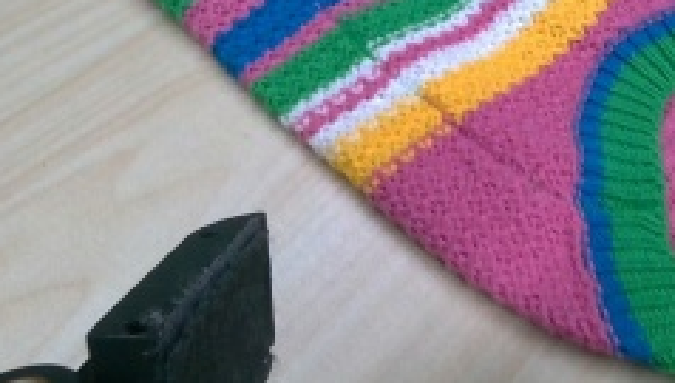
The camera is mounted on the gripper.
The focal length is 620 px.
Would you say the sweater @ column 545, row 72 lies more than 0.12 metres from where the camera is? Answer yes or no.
yes
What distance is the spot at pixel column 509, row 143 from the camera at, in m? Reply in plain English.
Depth: 0.155 metres.
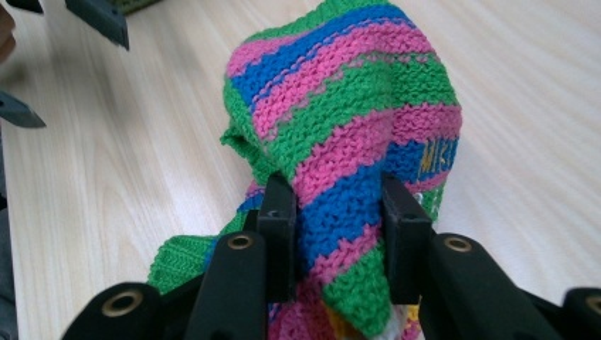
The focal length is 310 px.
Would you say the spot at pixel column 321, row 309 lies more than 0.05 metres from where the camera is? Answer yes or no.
yes
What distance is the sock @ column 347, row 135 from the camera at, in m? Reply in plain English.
Depth: 0.082 metres.
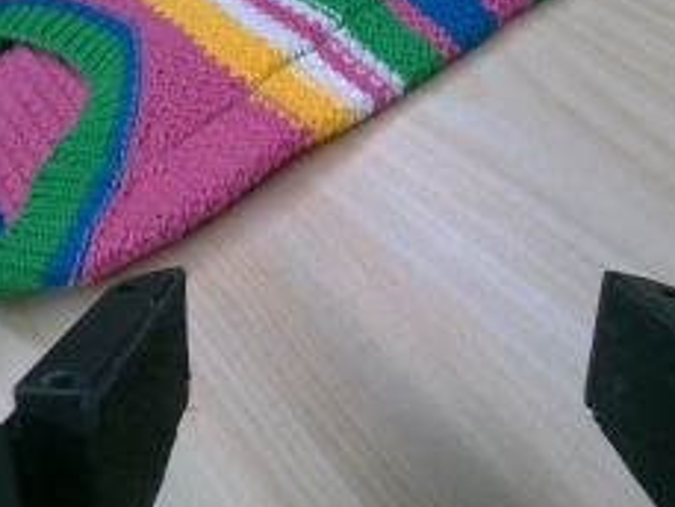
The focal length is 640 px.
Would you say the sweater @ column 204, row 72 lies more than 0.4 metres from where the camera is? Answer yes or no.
no
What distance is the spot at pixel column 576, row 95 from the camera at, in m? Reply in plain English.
Depth: 0.171 metres.
